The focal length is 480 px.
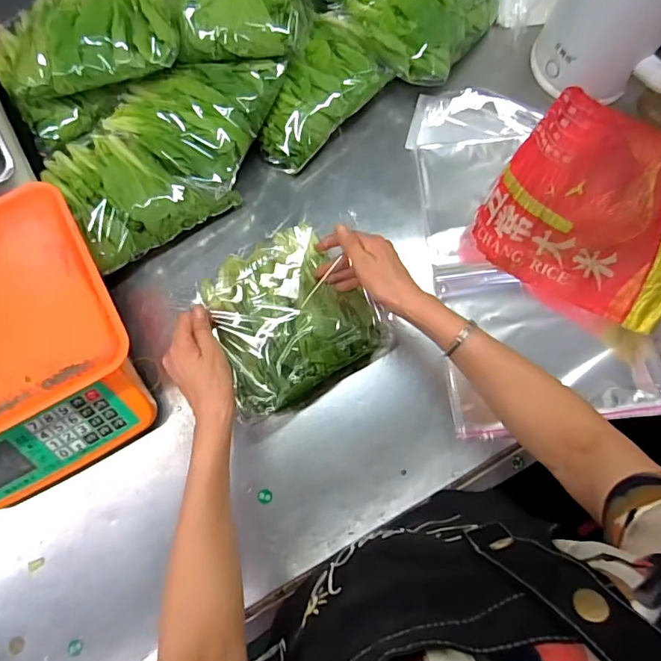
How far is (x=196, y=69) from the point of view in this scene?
0.595 meters

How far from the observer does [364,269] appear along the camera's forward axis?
0.515 metres

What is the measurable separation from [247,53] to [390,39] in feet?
0.620

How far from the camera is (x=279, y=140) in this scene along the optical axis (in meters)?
0.627

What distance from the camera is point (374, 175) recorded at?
66.6 cm

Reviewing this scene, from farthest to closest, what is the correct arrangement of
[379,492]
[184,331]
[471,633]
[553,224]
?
[553,224] → [379,492] → [184,331] → [471,633]

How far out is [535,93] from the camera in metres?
0.700

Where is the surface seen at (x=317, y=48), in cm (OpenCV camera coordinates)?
(-1.7, -37.8, 62.9)

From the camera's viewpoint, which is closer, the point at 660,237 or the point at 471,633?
the point at 471,633

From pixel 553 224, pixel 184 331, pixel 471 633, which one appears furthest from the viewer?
pixel 553 224

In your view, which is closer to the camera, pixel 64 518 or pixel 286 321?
pixel 286 321

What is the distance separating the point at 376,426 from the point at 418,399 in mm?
60

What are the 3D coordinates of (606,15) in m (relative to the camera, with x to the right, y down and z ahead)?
(0.333, -0.380, 0.559)

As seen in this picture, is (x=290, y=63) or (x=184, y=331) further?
(x=290, y=63)

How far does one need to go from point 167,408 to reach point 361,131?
1.543ft

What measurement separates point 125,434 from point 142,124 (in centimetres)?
37.5

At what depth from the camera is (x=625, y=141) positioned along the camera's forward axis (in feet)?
2.112

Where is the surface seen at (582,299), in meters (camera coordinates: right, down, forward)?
(0.317, -0.040, 0.602)

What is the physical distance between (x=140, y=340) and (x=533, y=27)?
718 millimetres

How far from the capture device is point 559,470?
0.439 metres

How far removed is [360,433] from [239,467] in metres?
0.150

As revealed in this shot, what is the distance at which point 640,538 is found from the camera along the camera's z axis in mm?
306

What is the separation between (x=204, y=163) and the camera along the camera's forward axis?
579 millimetres
